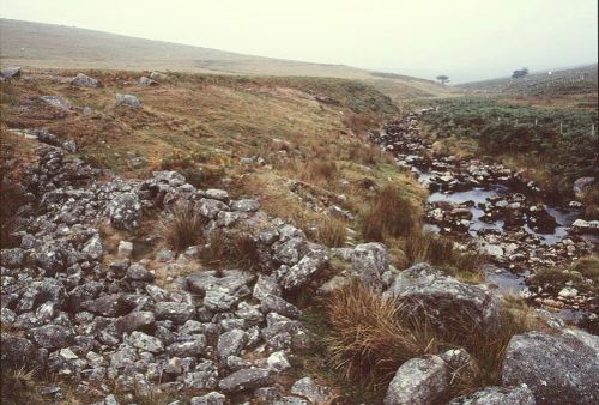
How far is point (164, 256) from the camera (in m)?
7.60
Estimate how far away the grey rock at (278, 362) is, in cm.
516.4
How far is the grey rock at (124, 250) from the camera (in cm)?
754.3
